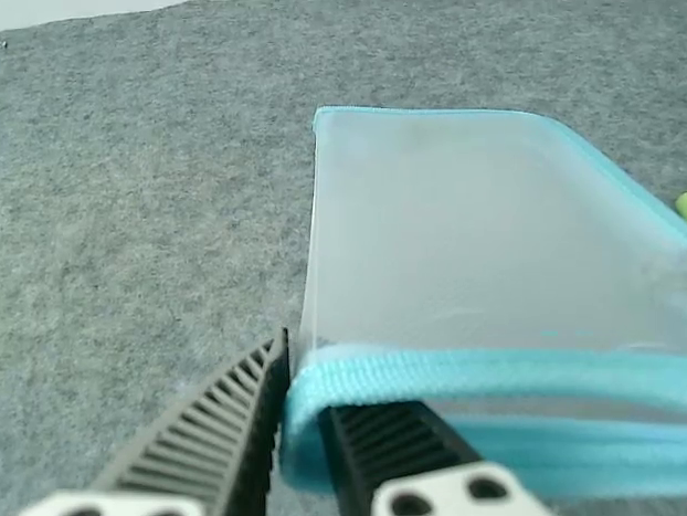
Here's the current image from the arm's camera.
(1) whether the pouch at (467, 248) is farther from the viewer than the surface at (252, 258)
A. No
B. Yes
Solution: A
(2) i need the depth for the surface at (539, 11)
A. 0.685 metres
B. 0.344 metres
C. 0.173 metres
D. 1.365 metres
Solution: B
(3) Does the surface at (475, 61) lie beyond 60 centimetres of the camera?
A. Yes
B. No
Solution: B
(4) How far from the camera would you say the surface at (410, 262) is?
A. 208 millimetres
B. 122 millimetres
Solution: A
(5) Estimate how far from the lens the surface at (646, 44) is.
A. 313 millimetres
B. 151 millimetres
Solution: A
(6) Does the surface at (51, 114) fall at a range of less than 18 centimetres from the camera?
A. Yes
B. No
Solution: B
